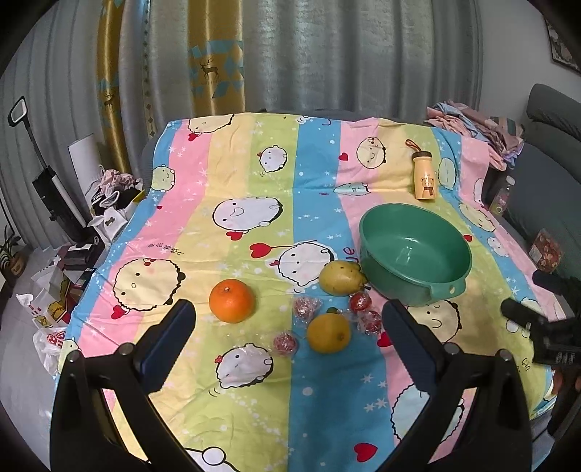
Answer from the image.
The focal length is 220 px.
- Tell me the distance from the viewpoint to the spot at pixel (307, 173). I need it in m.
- Maybe 0.605m.
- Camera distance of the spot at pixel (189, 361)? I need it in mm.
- Estimated at 245mm.
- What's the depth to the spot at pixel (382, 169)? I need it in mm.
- The depth is 582mm.
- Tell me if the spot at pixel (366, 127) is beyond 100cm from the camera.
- no
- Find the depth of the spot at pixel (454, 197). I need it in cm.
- Its depth is about 60.3cm.
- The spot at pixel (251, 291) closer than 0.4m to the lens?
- yes
